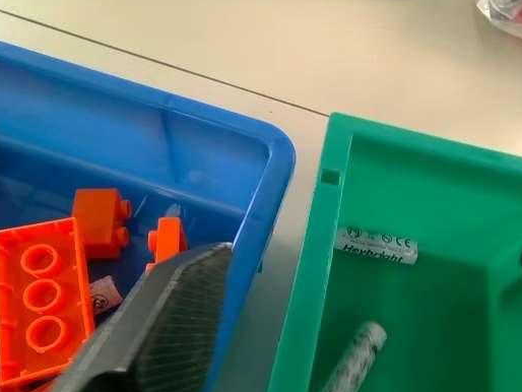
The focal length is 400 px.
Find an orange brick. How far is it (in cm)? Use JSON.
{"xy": [101, 212], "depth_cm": 19.7}
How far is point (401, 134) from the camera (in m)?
0.166
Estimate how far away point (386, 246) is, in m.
0.223
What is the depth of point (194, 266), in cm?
7.6
